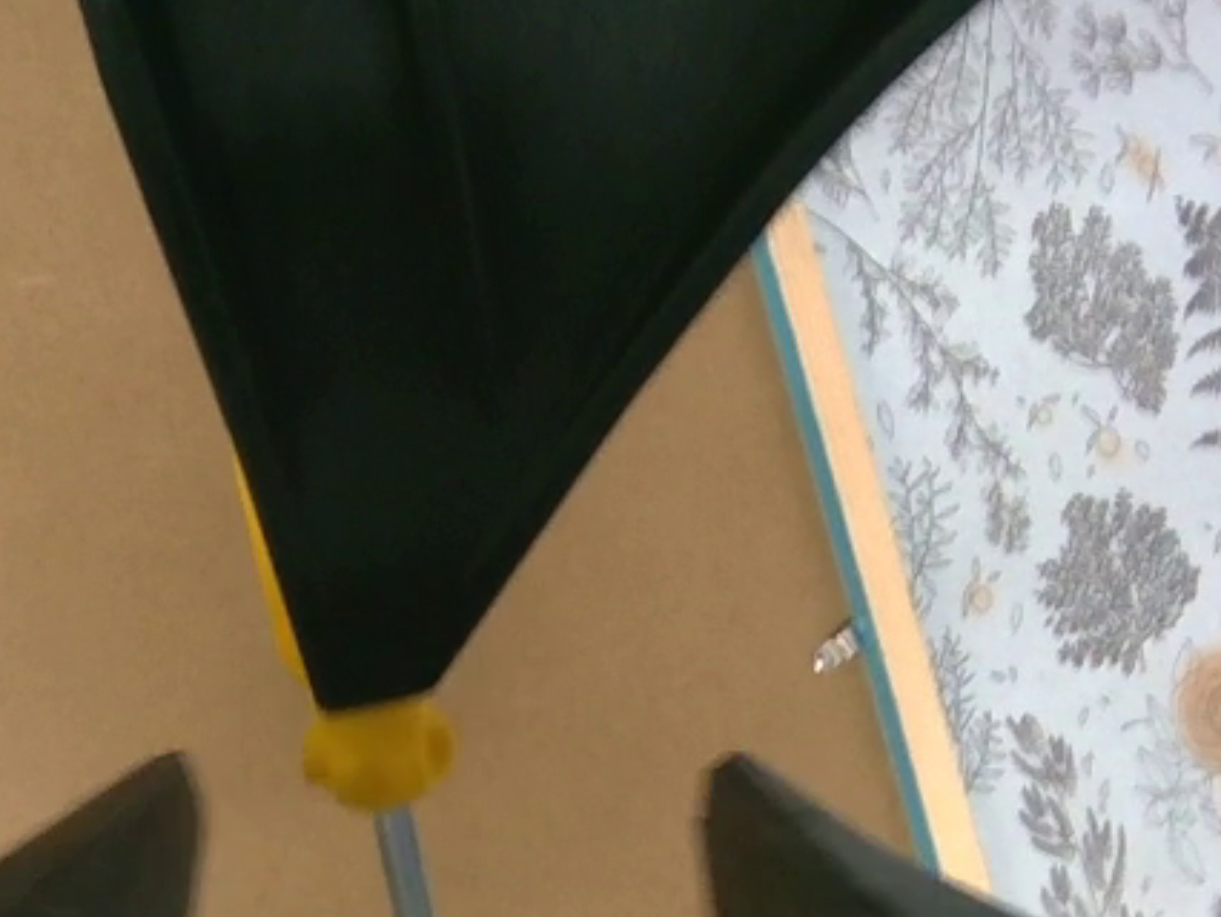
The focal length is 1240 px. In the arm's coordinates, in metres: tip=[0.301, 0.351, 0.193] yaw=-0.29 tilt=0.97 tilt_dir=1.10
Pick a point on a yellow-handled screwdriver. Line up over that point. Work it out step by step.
Yellow-handled screwdriver: pixel (376, 746)
Spot straight below the gripper: (283, 747)
Gap right in the image ≈ -0.010 m, ignoring height (the point only appears right of the landing spot because of the viewpoint)
Gap up in the image ≈ 0.004 m
Image right, in the arm's axes = (cos(yaw), sin(yaw)) = (cos(-0.29), sin(-0.29)) = (0.958, -0.286)
Image up, in the arm's axes = (-sin(yaw), cos(yaw)) = (0.286, 0.958)
Move = gap right × image right + gap up × image up = -0.010 × (0.958, -0.286) + 0.004 × (0.286, 0.958) = (-0.008, 0.007) m
Target = tip + move = (0.301, 0.351) + (-0.008, 0.007) = (0.293, 0.358) m
Length of the move = √((-0.008)² + 0.007²) = 0.011 m
Lined up already (within 0.02 m)? 0.011 < 0.02, so yes
